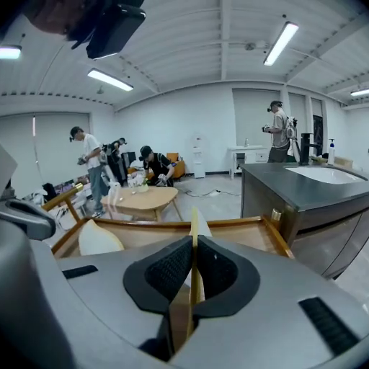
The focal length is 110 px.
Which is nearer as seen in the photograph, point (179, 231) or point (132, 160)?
point (179, 231)

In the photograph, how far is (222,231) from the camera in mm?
248

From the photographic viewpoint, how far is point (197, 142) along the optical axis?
282.0cm

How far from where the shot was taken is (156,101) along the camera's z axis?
9.569 ft

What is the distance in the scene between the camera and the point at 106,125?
10.217 ft

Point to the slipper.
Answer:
[193,216]

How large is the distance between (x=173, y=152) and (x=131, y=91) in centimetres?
239.1

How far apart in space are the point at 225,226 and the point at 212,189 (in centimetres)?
194.8

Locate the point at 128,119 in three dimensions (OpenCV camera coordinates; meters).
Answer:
(-2.000, -2.255, 3.335)

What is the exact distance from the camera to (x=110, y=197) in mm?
1042

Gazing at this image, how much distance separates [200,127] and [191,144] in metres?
0.557

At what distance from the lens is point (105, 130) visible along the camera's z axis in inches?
122.35

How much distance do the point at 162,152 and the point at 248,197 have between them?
3.275 metres

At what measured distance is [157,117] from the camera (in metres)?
3.071

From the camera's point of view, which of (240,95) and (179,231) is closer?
(179,231)

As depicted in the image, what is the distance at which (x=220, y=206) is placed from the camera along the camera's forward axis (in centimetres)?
154.6

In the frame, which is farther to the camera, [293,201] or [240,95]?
[240,95]

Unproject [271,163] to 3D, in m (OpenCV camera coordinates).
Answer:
(0.495, -0.120, 0.508)
